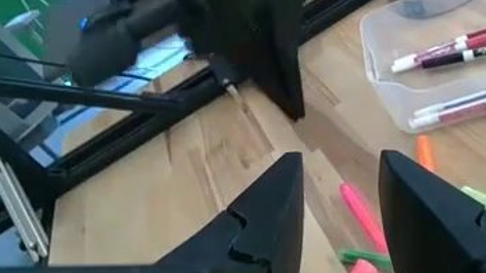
required lateral move for the glossy pink plastic marker at pixel (357, 204): right
forward reach from the gripper tips to the glossy pink plastic marker at pixel (357, 204): 26.5 centimetres
Image up/down needed from the tool axis for the glossy pink plastic marker at pixel (357, 204): down
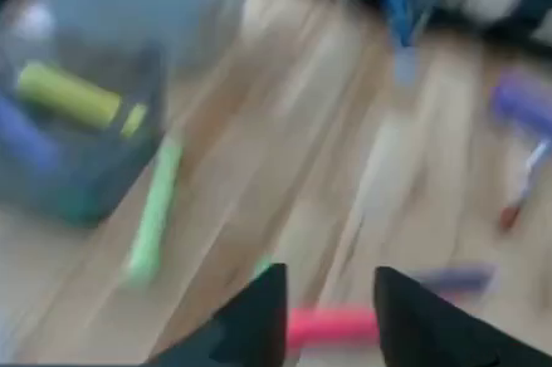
required lateral move for the green marker at pixel (143, 254): left
forward reach from the gripper tips to the yellow marker at pixel (49, 86): 26.0 centimetres
Image up/down needed from the tool axis for the purple marker at pixel (6, 122): up
